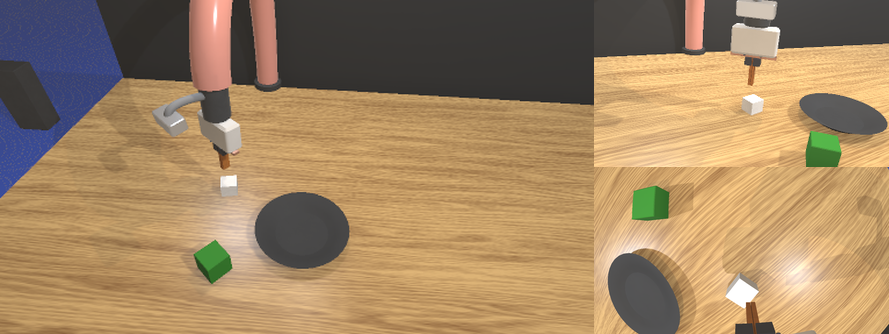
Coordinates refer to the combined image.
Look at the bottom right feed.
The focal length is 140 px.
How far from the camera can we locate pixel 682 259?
0.22 meters

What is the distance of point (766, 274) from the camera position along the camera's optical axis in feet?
0.73

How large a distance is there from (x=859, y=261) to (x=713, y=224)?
28.9 centimetres

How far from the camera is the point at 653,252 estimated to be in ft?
0.71

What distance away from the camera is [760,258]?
0.22m

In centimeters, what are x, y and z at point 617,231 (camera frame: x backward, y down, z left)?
(-21.1, -3.9, 25.2)

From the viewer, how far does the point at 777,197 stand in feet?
0.68

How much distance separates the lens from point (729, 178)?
0.663 ft

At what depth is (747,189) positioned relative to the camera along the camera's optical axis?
205 millimetres

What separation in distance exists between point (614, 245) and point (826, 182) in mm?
431

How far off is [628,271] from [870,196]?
525 millimetres

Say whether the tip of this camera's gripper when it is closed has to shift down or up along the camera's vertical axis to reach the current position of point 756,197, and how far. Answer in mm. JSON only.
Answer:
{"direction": "up", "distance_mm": 150}

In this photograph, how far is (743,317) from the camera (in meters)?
0.23

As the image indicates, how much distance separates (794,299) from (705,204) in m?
0.22

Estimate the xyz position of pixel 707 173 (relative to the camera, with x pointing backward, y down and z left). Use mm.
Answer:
(-200, -124, 54)

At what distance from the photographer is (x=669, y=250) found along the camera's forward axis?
216mm

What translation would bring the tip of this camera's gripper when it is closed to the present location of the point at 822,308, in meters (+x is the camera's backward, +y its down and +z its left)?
(-0.068, 0.043, -0.147)

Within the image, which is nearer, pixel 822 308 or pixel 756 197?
pixel 756 197

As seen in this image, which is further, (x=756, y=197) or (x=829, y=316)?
(x=829, y=316)

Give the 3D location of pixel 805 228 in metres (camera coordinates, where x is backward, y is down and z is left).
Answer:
(-0.213, -0.035, -0.104)

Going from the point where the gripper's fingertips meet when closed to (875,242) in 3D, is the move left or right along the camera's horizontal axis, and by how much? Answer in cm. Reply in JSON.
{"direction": "right", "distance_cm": 28.6}

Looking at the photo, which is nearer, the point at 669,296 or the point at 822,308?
the point at 669,296

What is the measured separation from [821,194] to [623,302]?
0.45 meters

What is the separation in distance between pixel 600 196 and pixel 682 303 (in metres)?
0.32

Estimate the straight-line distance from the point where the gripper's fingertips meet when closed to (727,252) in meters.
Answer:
0.09
